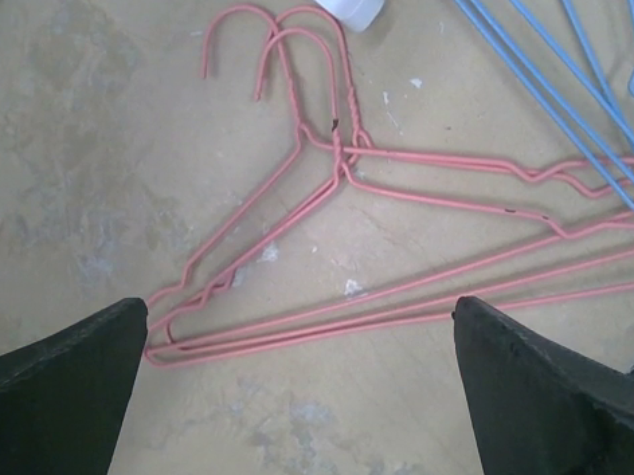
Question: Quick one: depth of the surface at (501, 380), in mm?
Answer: 111 mm

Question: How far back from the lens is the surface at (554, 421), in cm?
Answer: 8.6 cm

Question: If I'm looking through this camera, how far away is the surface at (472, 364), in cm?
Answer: 13.2 cm

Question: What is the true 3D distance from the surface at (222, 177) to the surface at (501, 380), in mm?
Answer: 305 mm

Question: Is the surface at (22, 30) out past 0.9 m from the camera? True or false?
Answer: false

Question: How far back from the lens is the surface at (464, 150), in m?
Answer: 0.341 m

